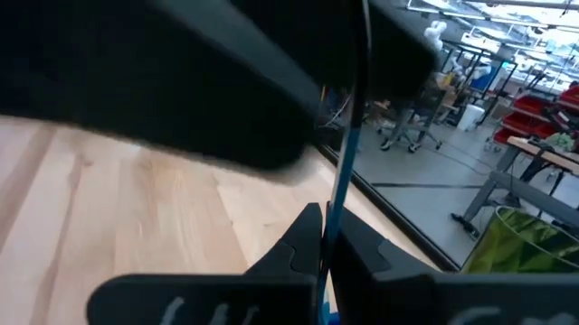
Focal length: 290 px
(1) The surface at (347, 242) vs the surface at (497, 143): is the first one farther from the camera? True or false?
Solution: false
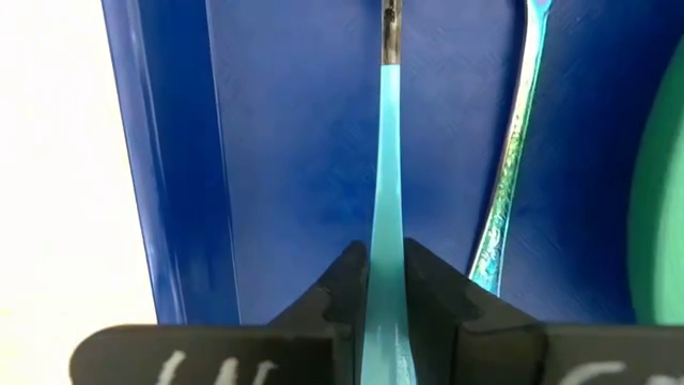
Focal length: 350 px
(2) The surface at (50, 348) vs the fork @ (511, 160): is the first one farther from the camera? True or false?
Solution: true
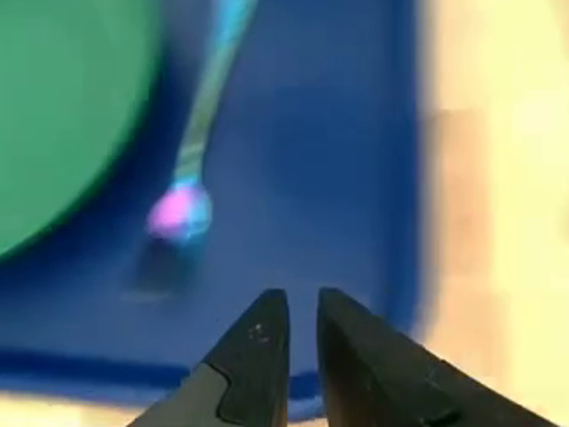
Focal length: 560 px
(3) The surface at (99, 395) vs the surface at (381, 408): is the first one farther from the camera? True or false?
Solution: true
